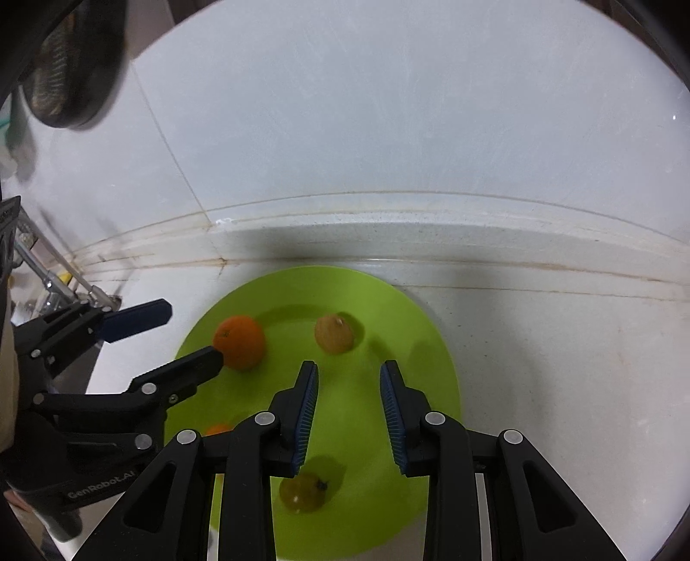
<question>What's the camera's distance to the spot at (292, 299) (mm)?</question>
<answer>Approx. 212 millimetres.</answer>
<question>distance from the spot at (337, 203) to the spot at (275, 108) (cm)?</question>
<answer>Approx. 9.4 centimetres.</answer>
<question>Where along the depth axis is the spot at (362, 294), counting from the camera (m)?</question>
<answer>Approx. 0.198 metres.</answer>
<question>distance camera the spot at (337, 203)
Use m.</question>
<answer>Approx. 0.211 metres.</answer>
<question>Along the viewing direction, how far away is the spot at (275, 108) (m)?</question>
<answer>Approx. 0.147 metres.</answer>
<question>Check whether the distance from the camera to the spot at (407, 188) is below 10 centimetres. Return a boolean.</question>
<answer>False</answer>
